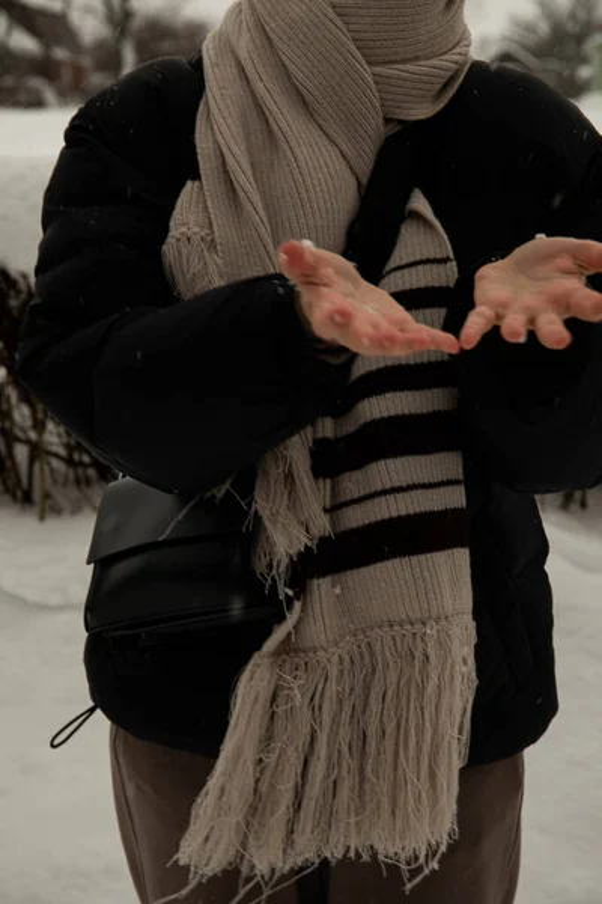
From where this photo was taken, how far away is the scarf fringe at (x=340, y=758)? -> The distance from the camera to the scarf fringe at (x=340, y=758) is 1.60 m.
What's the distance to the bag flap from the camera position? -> In this image, the depth of the bag flap is roughly 1.64 m.
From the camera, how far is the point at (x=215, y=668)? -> Seen from the camera, the point at (x=215, y=668) lies at a depth of 1.63 m.
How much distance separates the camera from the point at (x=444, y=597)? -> The point at (x=444, y=597) sits 1.57 m from the camera.
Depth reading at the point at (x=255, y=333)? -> The camera is separated from the point at (x=255, y=333) by 1.46 m.
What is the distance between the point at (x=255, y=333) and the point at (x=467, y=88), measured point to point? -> The vector from the point at (x=255, y=333) to the point at (x=467, y=88) has a length of 0.37 m.
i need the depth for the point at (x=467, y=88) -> The camera's distance to the point at (x=467, y=88) comes out to 1.63 m.
